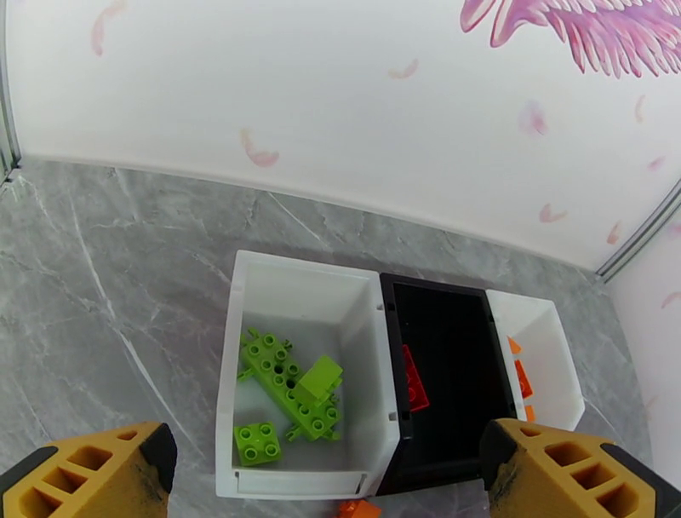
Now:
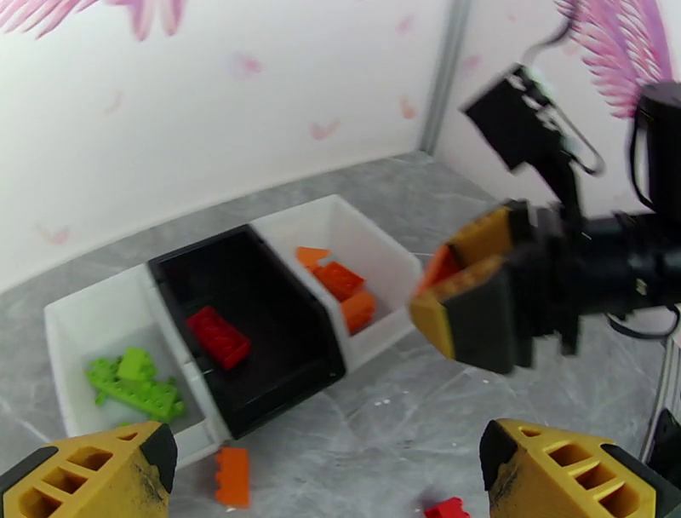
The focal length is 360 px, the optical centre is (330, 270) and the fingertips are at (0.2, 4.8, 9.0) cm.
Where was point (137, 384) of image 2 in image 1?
[311, 398]
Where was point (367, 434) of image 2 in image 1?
out of view
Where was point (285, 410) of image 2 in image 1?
[426, 487]
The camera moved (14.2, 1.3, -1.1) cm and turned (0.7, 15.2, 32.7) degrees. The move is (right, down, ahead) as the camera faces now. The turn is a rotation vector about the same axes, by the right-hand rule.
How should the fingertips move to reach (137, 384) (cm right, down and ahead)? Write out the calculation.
Same point in image 1: (311, 398)
Lens distortion: too large to triangulate
Depth by eye ≈ 25.9 cm
Right of the camera ≈ -16.4 cm
Down from the camera ≈ 9.7 cm
Offset = (right, down, depth) - fingertips = (-16.4, 9.7, 25.9) - (0.2, 4.8, 9.0) = (-16.6, 4.9, 16.9) cm
Between the fingers? no
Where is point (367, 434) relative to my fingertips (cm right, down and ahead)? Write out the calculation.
Same point in image 1: out of view, so can't triangulate
Depth by eye ≈ 30.4 cm
Right of the camera ≈ 3.4 cm
Down from the camera ≈ 15.2 cm
Offset = (right, down, depth) - fingertips = (3.4, 15.2, 30.4) - (0.2, 4.8, 9.0) = (3.2, 10.4, 21.4) cm
Between the fingers? no
